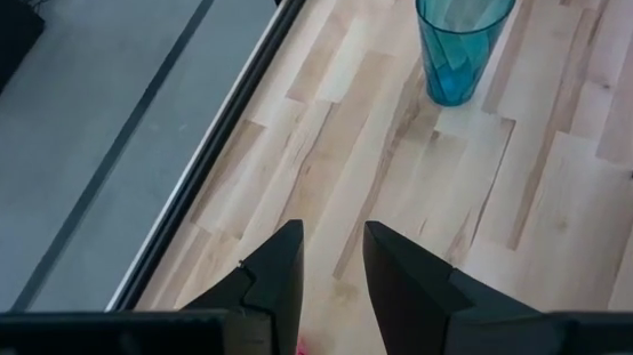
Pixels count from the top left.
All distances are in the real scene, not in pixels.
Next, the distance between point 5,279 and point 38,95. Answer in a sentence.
Taking depth into account, point 5,279 and point 38,95 are 39.9 in apart.
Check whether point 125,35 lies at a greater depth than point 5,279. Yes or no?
yes
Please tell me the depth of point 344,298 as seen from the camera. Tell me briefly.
Point 344,298 sits 17.4 in from the camera.
